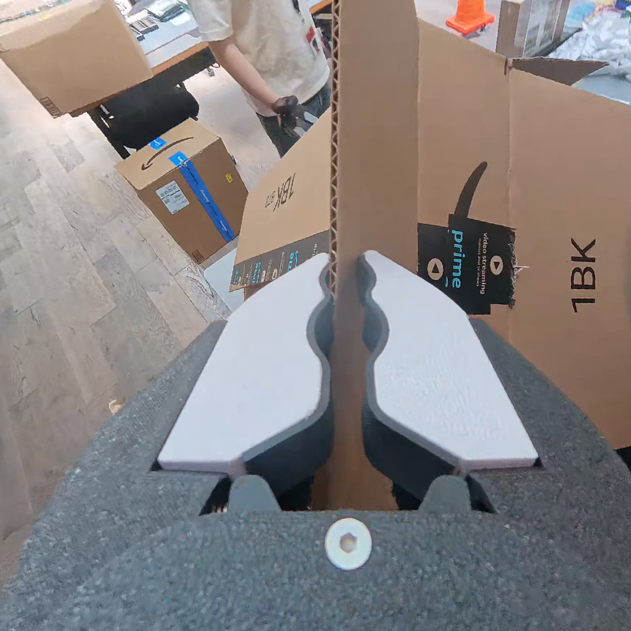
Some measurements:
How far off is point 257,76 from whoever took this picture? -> 132.6 centimeters from the camera.
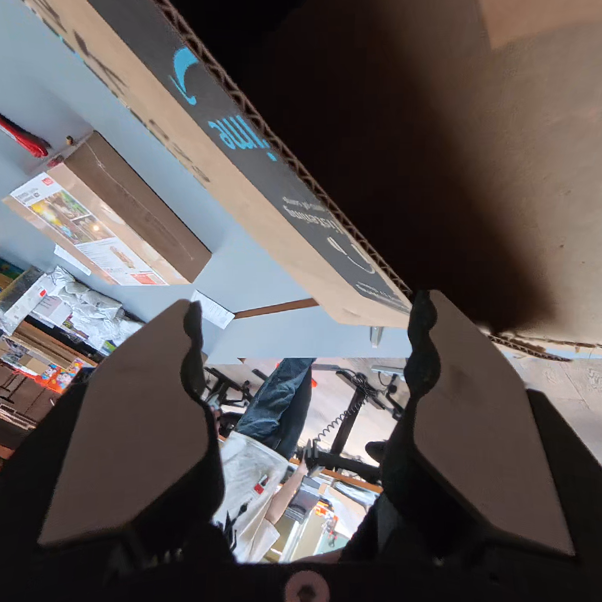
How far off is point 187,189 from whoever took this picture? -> 54.1 centimeters from the camera.
